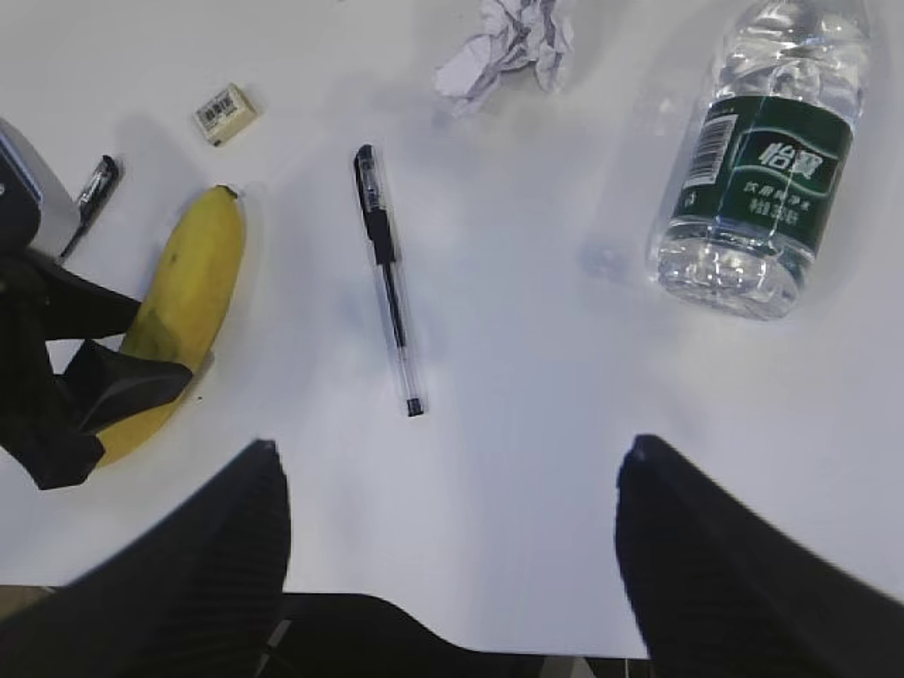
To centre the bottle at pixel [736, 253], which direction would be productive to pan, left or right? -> right
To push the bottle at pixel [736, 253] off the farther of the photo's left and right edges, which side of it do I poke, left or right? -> right
